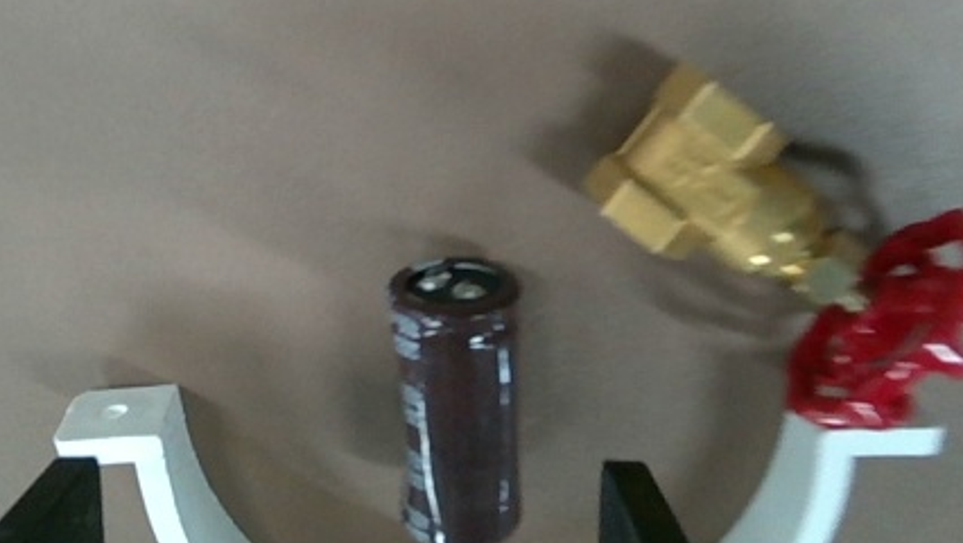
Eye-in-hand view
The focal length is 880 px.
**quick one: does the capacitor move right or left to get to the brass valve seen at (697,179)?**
Right.

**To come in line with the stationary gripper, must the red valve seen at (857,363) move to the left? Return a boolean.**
True

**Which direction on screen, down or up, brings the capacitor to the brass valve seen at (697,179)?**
Up.

